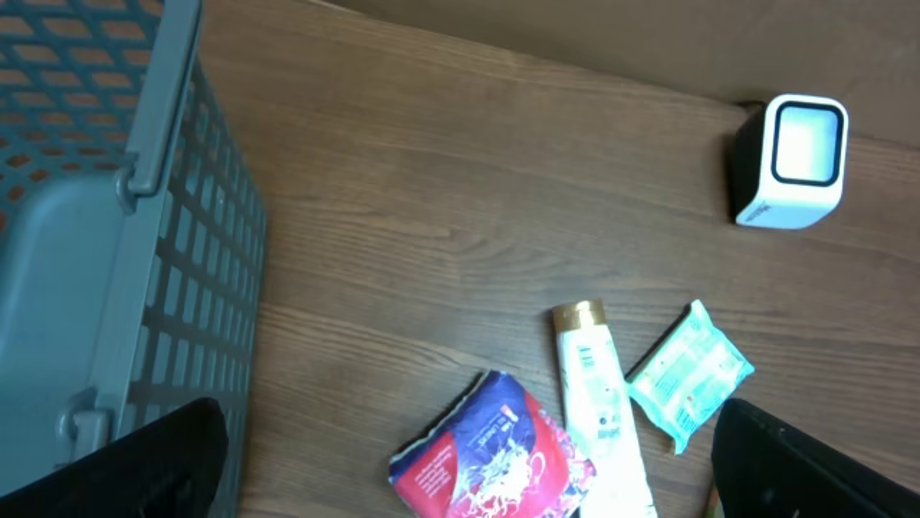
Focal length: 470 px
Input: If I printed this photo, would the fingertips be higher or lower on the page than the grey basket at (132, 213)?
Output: lower
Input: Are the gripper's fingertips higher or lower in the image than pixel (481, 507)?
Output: higher
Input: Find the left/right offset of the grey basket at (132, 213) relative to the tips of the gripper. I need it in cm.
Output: left 14.2 cm
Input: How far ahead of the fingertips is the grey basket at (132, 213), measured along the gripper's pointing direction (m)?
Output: about 0.118 m
